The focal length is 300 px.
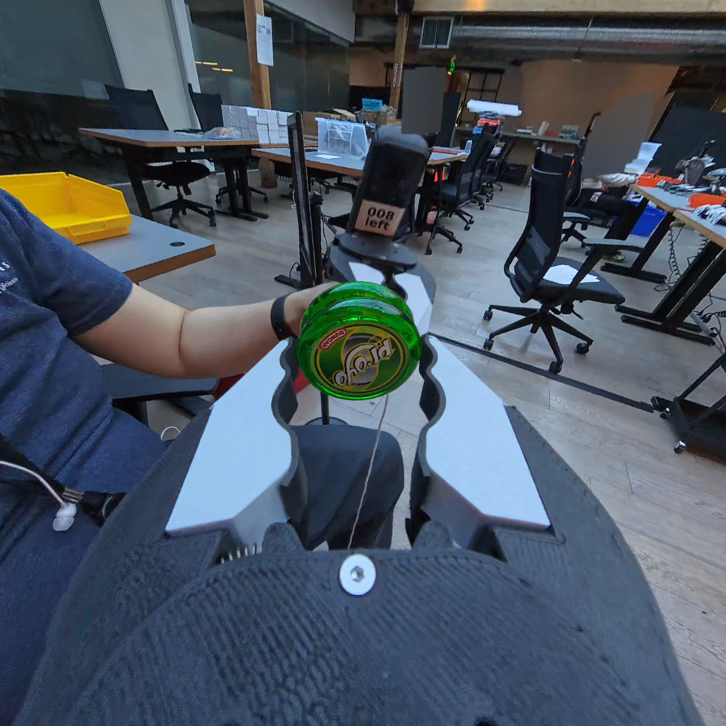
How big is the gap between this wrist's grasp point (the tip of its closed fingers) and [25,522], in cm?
30.4

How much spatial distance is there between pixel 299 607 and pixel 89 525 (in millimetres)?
331

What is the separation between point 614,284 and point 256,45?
5061mm

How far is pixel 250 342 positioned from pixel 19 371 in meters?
0.194

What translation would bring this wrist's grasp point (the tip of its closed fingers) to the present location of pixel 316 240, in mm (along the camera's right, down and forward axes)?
(-121, -308, 645)

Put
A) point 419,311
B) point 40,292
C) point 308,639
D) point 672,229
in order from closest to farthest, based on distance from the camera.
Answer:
point 308,639, point 419,311, point 40,292, point 672,229

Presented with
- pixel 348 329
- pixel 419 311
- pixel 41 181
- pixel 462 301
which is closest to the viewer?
pixel 348 329

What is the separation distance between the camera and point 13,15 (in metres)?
2.975

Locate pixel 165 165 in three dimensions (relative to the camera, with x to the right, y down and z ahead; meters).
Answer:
(-1.849, -1.849, 2.856)

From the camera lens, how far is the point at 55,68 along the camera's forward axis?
131.15 inches

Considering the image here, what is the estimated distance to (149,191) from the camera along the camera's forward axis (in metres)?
3.860

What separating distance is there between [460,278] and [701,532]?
2138 mm

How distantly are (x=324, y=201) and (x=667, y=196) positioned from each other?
12.531 ft

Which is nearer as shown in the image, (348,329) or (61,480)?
(348,329)

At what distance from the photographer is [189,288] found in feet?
7.028

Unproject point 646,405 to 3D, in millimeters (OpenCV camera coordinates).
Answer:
(1487, 223, 1596)

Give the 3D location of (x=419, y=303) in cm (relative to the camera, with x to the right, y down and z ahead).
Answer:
(4.0, -4.3, 21.7)

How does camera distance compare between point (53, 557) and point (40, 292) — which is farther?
point (40, 292)

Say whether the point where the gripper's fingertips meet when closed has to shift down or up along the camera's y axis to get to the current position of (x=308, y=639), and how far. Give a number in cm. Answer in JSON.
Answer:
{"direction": "down", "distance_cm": 5.2}

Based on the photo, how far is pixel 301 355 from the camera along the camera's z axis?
130 mm

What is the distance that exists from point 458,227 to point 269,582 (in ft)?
15.122

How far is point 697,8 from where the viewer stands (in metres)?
4.543

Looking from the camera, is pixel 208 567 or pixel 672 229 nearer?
pixel 208 567

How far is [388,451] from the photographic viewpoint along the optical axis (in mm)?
584

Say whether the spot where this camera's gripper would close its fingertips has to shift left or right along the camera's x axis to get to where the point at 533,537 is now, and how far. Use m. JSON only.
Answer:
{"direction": "right", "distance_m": 0.035}

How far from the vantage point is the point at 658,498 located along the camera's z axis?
117.4cm

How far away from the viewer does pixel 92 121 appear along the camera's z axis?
3787 mm
